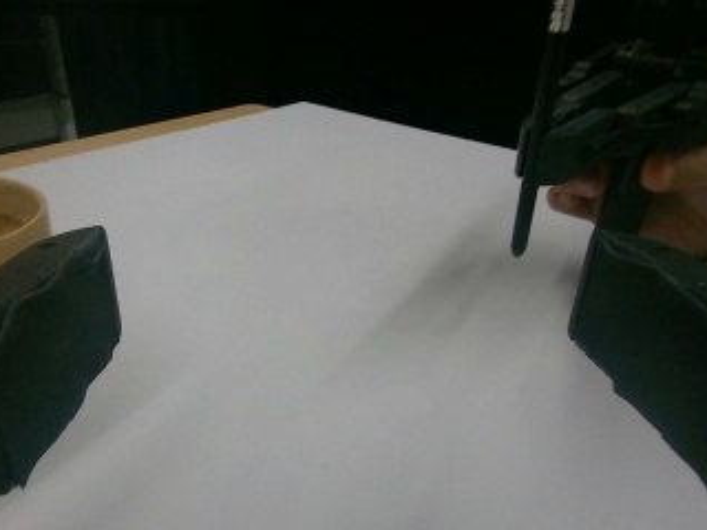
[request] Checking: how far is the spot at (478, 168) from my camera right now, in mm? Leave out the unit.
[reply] 533
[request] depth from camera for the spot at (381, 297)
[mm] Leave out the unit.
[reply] 286
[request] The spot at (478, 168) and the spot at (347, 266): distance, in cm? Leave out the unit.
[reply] 28.1
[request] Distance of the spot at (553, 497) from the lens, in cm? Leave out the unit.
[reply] 18.3
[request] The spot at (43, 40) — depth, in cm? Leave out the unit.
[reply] 147.5
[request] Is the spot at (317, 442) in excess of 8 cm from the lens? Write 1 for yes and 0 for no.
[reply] 1
